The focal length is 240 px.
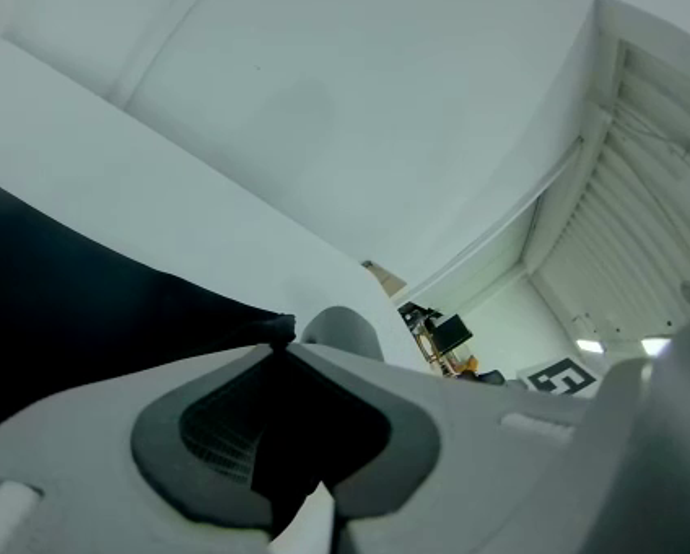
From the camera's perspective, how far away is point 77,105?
0.531ft

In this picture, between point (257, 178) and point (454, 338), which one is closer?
point (257, 178)

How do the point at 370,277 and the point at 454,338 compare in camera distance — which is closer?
the point at 370,277

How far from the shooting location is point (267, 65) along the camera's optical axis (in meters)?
0.344

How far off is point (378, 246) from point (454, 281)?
2.219 metres

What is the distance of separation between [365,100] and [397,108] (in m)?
0.110

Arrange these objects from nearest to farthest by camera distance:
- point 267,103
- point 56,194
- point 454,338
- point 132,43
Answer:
point 56,194 < point 132,43 < point 267,103 < point 454,338

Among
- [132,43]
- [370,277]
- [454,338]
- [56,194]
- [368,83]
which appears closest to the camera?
[56,194]

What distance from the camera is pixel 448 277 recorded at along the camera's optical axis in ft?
8.989

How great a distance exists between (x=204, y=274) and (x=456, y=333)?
3725 mm

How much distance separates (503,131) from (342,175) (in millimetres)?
768

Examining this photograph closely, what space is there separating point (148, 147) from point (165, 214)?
156mm

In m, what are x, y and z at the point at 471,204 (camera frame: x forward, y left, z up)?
(1.206, -0.656, 0.341)

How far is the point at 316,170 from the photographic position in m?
0.606

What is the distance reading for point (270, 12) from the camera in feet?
0.868

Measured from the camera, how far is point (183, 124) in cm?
35.2

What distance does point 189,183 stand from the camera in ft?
1.049

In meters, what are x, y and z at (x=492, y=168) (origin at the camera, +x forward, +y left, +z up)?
(1.041, -0.708, 0.463)

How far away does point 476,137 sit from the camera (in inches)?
31.84

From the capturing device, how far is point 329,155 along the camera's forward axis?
23.09 inches

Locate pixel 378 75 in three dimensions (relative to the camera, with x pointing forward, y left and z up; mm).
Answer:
(462, -102, 455)

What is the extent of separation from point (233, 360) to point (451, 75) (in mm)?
817

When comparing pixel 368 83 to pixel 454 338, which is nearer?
pixel 368 83
